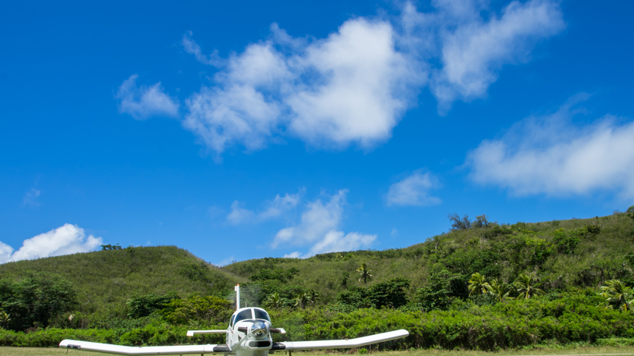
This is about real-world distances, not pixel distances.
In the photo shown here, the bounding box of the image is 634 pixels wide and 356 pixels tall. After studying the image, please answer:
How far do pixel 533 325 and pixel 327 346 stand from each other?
1250 cm

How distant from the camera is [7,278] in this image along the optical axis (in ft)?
150

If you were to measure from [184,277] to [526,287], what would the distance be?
42.8m

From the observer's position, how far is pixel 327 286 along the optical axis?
58.0 m

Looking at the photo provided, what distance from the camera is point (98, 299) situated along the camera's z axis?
4706cm

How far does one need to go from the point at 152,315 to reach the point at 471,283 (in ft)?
98.4

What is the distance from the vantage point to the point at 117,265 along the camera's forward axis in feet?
193

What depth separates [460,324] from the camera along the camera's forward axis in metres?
19.8

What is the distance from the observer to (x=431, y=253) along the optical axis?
57.8 meters

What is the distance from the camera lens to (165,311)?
38.8 meters

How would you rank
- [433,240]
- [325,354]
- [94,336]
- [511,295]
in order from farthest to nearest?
[433,240]
[511,295]
[94,336]
[325,354]

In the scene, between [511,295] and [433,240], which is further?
[433,240]

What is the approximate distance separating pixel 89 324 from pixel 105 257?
77.8 feet

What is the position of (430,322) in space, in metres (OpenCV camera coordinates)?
(5.76, 7.37, 20.64)

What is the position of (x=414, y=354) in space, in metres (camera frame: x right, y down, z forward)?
(4.56, 8.25, 18.87)

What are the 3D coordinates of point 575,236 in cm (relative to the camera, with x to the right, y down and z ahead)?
(2920, 671, 4616)

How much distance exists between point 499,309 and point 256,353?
18.4m

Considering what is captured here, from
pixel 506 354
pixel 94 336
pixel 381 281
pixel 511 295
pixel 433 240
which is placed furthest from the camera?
pixel 433 240

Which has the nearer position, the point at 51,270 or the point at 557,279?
the point at 557,279

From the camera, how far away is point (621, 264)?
33455mm

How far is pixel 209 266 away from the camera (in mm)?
65378

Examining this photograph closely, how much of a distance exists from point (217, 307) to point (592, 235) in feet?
137

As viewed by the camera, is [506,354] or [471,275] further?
[471,275]
